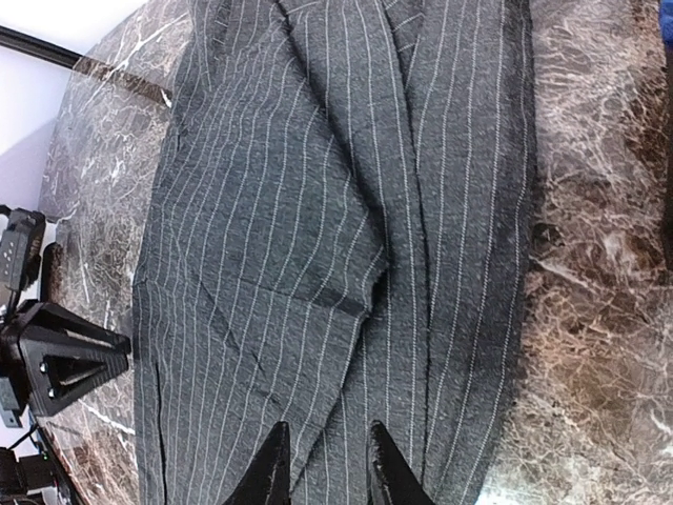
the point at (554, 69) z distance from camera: 12 centimeters
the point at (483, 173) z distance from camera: 13 centimeters
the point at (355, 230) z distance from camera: 15 centimeters
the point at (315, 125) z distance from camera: 15 centimeters
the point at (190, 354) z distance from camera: 20 centimeters
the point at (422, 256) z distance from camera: 14 centimeters
